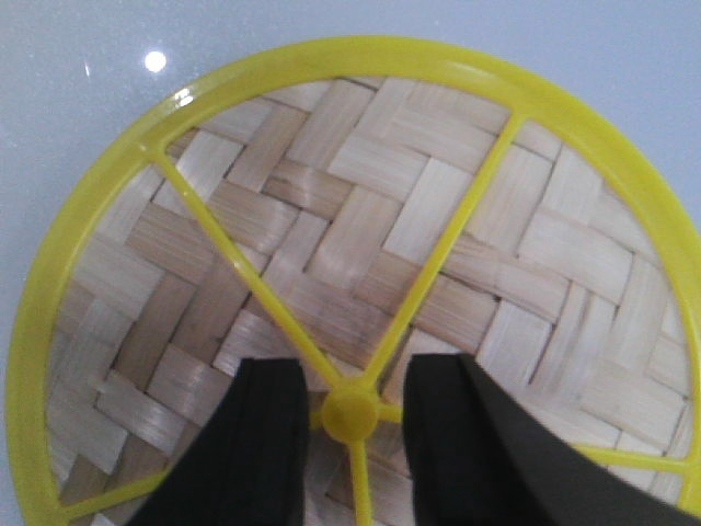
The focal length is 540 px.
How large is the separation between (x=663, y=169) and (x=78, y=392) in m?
0.198

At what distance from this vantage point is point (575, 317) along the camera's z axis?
14.9 centimetres

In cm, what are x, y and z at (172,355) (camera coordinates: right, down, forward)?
(-4.9, 2.9, 15.2)

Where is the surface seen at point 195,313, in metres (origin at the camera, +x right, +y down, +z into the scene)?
(-0.043, 0.018, 0.152)

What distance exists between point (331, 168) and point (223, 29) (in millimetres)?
77

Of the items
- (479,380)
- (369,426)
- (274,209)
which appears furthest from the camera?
(274,209)

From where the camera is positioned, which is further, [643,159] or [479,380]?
[643,159]

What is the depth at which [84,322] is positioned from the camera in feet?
0.533

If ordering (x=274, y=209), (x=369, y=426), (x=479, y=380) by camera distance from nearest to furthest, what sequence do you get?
(x=479, y=380), (x=369, y=426), (x=274, y=209)

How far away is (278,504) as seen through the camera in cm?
7.3

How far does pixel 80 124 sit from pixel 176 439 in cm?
11.7

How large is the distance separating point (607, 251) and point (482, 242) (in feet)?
0.120

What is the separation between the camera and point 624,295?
0.501 ft

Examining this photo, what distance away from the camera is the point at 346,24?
0.625 feet

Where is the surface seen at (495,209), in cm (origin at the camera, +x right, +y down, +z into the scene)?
(4.2, -1.1, 15.2)

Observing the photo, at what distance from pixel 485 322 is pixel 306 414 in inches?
2.40

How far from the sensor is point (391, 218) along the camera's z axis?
15.1 centimetres

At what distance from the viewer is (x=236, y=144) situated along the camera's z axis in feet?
0.536

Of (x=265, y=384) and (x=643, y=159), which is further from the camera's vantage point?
(x=643, y=159)

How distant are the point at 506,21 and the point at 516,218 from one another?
0.260 ft

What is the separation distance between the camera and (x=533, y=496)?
0.069 m

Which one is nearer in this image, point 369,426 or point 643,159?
point 369,426

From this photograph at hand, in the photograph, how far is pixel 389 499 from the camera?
0.140m
